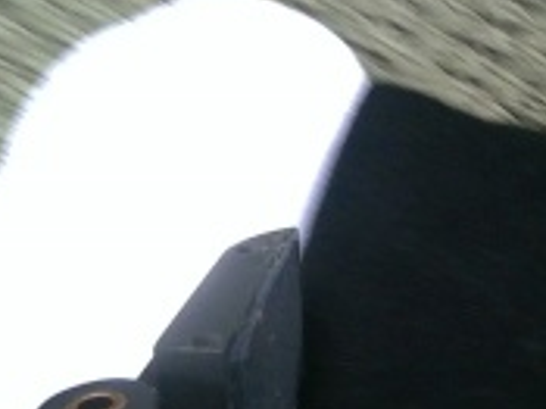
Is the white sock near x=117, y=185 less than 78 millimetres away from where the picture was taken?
no
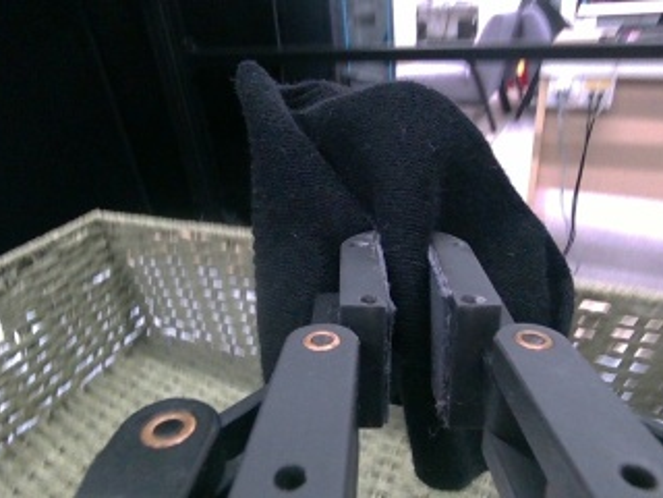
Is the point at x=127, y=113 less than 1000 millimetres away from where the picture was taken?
no
